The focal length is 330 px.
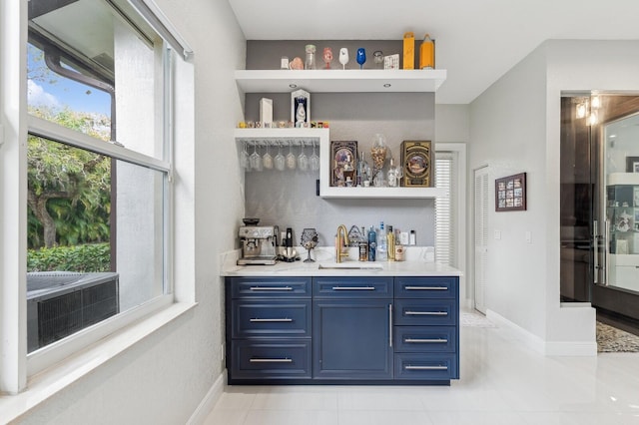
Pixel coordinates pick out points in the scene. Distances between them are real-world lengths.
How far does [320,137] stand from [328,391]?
1.99 metres

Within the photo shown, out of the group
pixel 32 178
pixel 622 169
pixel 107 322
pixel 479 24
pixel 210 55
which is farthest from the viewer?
pixel 622 169

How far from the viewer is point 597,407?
2279 millimetres

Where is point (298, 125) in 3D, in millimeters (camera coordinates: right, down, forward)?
(-192, -781, 2979)

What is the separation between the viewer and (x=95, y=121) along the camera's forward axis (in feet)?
4.38

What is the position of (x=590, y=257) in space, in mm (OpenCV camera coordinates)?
(2630, 441, 3232)

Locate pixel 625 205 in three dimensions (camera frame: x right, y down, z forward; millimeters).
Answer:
(3123, -76, 3400)

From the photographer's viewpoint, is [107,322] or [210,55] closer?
[107,322]

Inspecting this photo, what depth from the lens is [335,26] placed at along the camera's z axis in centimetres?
294

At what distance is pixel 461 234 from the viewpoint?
484cm

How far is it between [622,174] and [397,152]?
7.88 feet

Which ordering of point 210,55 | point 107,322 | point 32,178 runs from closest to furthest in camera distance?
1. point 32,178
2. point 107,322
3. point 210,55

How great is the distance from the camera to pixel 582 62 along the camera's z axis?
3.19 metres

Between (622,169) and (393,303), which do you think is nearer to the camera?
(393,303)

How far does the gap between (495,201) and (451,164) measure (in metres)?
1.01

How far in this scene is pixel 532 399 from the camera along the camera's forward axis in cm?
238

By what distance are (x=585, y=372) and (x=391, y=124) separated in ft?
8.84

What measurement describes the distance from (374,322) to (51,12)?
2.42 meters

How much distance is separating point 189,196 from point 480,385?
2.54 meters

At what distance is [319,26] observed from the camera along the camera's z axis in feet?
9.64

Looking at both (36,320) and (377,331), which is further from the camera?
(377,331)

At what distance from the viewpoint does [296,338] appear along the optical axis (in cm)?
250

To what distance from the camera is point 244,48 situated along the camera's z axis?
3.10 meters
